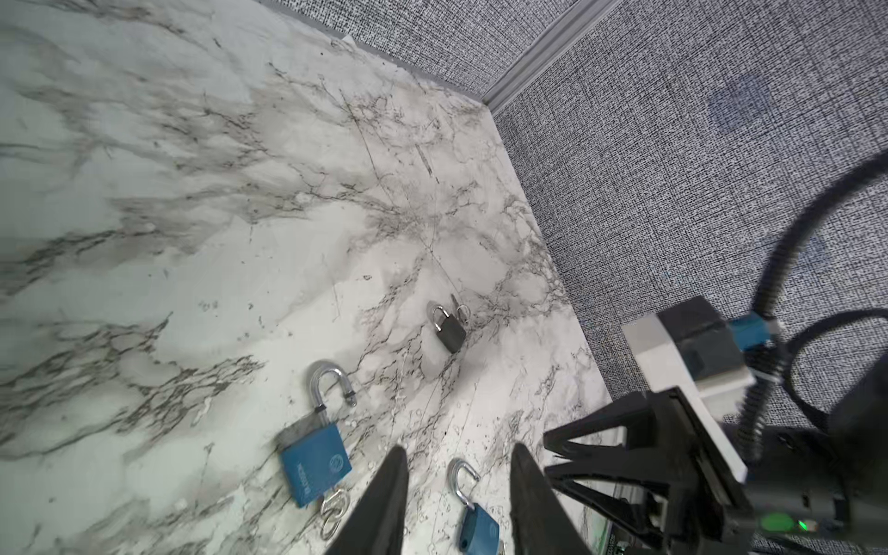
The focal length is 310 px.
### Okay so which is closer to the fingers, the blue padlock near (312, 457) or the black padlock near (451, 332)?
The blue padlock.

